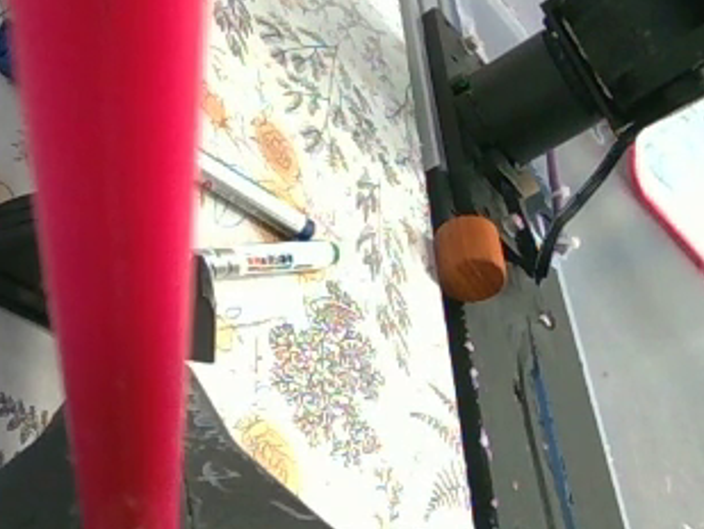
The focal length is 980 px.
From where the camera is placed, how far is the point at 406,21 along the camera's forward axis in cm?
63.4

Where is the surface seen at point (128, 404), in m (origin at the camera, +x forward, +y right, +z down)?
(0.058, -0.014, 0.009)

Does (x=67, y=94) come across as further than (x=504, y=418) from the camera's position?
No

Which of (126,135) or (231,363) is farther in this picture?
(231,363)

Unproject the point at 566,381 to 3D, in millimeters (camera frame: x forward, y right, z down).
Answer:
(539, 107, 61)

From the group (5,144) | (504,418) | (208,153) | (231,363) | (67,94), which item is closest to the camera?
(67,94)

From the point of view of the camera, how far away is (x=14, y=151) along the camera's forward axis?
258mm

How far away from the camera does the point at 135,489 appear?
0.06 metres

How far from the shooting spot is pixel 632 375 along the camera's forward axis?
2.135ft

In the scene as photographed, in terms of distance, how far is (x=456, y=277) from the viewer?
46.6cm

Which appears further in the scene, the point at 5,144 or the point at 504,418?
the point at 504,418

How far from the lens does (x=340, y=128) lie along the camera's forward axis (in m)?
0.46

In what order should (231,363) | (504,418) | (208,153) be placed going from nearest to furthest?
(231,363) < (208,153) < (504,418)

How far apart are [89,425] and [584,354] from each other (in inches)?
21.65

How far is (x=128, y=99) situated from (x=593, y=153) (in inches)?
32.85

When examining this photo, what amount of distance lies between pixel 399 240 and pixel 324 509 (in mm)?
174

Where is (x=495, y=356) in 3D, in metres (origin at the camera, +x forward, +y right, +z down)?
(0.479, 0.063, 0.043)

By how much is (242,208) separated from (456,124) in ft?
0.82

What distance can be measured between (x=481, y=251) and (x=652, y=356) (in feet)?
0.96

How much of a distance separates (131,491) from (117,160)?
0.03 m

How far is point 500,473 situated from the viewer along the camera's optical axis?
42.1 cm

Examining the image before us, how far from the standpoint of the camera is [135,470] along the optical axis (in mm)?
62

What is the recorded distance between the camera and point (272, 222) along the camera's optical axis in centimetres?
35.2
